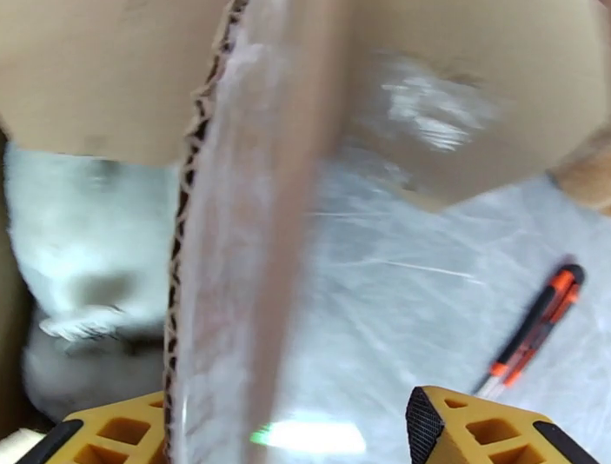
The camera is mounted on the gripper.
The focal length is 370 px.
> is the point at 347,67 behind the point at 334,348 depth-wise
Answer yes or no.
No.
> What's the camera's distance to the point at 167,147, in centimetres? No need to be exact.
10 cm.
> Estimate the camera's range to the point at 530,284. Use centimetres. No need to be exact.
29 cm.
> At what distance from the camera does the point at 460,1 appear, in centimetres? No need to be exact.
9 cm.
